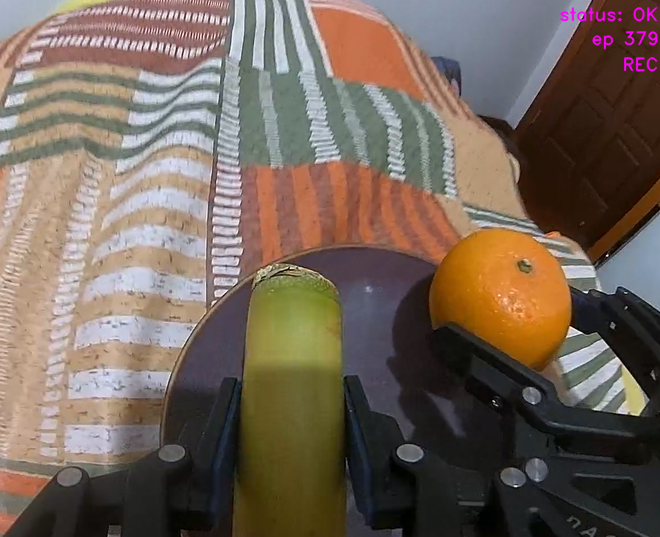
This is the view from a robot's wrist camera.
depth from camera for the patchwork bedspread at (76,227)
16.6 cm
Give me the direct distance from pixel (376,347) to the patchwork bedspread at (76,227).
18.3 cm
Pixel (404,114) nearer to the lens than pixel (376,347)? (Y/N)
N
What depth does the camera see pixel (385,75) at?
33.4 cm
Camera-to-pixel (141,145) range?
20.4 cm
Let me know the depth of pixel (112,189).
18.6 cm
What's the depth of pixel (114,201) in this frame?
17.9 cm
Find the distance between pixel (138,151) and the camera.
20.1 cm
